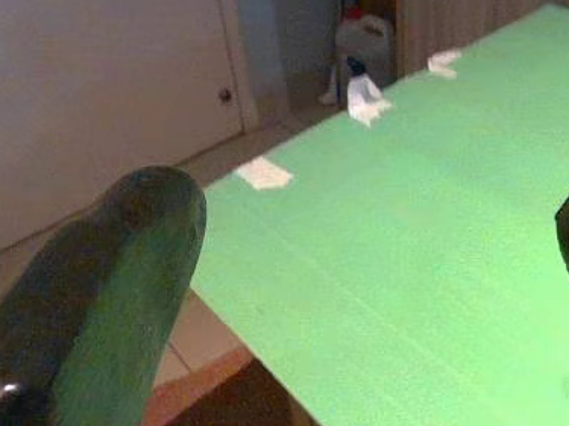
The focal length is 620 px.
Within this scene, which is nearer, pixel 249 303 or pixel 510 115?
pixel 249 303

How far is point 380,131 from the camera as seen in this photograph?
58.2cm

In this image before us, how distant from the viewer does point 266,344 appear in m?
0.415

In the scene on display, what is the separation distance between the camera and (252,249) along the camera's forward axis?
0.482m

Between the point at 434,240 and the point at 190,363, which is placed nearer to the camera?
the point at 434,240

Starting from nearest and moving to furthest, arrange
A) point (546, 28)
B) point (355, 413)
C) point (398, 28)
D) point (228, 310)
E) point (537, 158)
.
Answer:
point (355, 413), point (228, 310), point (537, 158), point (546, 28), point (398, 28)

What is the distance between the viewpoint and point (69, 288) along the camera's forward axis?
69 millimetres

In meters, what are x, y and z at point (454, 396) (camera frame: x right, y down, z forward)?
(0.101, 0.108, 0.369)

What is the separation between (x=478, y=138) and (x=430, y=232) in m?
0.137

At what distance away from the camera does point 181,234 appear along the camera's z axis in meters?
0.095

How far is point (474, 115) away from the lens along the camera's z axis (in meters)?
0.586

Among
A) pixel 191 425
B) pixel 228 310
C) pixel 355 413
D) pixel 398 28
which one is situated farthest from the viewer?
pixel 398 28

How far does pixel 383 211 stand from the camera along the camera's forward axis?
1.623 feet

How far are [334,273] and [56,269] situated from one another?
38.7cm

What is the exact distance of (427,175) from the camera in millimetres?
523

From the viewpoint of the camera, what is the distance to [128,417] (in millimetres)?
81

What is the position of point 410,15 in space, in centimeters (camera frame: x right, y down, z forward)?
(24.4, -38.1, 115.8)

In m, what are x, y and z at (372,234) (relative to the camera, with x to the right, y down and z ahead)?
(0.069, 0.016, 0.478)

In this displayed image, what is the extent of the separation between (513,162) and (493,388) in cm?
22.6

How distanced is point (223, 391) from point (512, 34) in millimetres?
658

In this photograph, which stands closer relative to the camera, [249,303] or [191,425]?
[249,303]

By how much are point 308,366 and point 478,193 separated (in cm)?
20.7

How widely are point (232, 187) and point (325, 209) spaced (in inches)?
3.48
